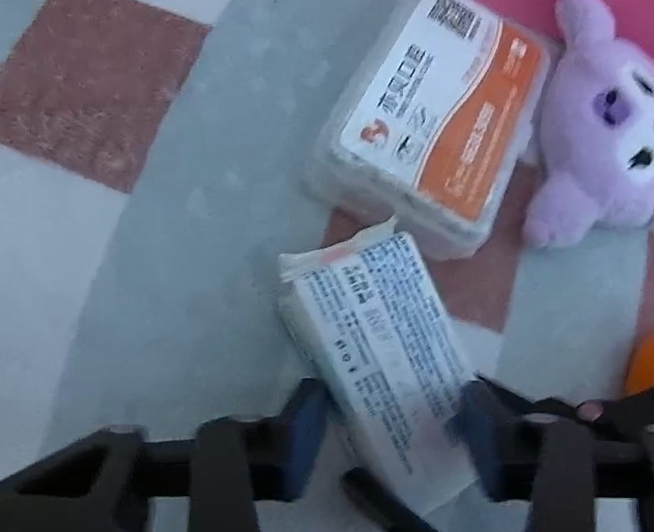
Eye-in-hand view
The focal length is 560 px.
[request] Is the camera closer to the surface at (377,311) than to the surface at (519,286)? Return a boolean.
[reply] True
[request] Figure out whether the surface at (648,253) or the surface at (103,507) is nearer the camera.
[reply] surface at (103,507)
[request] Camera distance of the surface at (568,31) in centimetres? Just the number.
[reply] 19.2
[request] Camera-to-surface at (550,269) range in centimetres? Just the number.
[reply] 20.4
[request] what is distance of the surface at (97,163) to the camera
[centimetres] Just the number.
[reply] 17.0
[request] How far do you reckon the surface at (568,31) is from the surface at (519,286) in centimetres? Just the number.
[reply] 10.2
